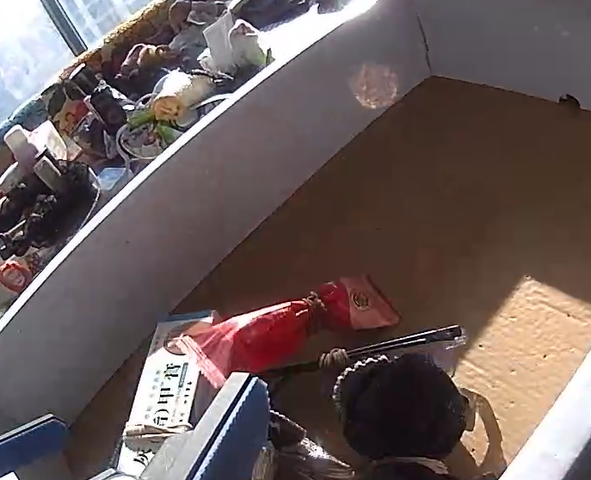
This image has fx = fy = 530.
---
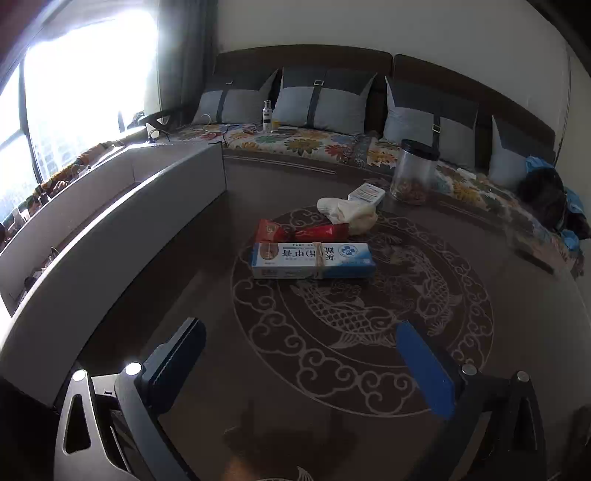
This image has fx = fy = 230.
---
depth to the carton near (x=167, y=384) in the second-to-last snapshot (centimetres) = 26.2
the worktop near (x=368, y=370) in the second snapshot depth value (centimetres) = 18.8
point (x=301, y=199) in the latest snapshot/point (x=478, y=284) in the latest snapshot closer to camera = point (x=478, y=284) in the latest snapshot
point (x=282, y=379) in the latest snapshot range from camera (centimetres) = 18.1
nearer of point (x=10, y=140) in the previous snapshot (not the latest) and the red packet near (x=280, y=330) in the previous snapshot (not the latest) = red packet near (x=280, y=330) in the previous snapshot (not the latest)
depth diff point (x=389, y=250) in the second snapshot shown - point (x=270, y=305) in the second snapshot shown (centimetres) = 7.5
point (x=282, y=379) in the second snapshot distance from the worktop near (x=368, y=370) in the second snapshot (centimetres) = 8.0
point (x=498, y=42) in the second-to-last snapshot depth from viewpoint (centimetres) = 36.0
